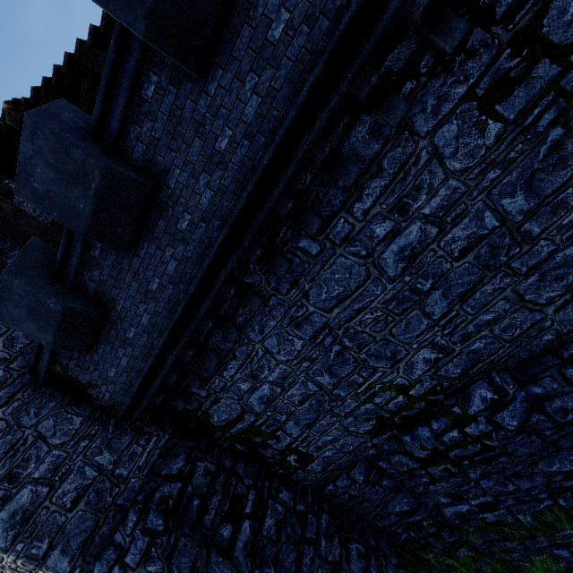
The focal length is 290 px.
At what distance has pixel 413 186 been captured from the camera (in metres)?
4.63

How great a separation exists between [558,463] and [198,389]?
8.09m

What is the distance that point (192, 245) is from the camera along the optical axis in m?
5.08

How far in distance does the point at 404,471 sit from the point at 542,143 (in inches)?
305

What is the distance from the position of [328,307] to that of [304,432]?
13.3 ft

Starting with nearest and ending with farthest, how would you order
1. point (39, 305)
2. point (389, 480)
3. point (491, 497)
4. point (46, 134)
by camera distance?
point (46, 134)
point (39, 305)
point (491, 497)
point (389, 480)

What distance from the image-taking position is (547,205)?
4508mm

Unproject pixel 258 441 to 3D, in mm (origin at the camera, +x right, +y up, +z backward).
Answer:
(-813, -4477, -8258)

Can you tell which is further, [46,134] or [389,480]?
[389,480]

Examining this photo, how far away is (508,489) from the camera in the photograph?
21.6 feet

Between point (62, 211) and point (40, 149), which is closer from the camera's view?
point (40, 149)

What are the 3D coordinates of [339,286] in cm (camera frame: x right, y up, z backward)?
(105, -1, -563)

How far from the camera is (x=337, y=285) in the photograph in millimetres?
5621

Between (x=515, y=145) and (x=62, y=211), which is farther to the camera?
(x=62, y=211)

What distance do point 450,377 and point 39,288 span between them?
8.55 m

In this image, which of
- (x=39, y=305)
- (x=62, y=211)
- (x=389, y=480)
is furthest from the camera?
(x=389, y=480)

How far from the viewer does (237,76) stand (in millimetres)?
3832

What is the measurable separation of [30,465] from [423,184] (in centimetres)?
980

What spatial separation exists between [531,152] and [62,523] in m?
11.0

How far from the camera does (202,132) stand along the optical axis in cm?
421

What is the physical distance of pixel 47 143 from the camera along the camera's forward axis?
13.3 ft

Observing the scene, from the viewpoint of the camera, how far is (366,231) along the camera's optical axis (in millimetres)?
5062

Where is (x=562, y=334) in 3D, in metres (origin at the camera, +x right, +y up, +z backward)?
(5.29, -0.92, -5.48)
